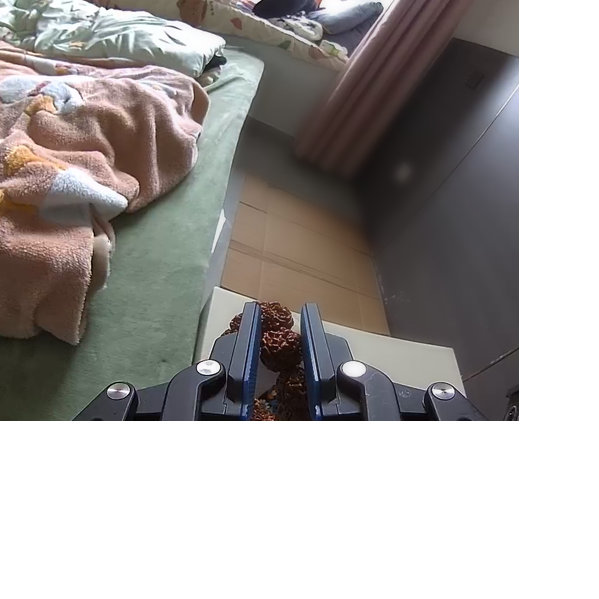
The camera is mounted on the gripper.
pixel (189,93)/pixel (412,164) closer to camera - Pixel (189,93).
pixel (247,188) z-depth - 1.3 m.
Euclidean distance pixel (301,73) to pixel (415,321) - 1.4 m.
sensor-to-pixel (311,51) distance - 1.4 m.
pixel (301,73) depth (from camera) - 1.5 m.
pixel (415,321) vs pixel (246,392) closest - Pixel (246,392).
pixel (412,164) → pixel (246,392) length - 1.5 m.
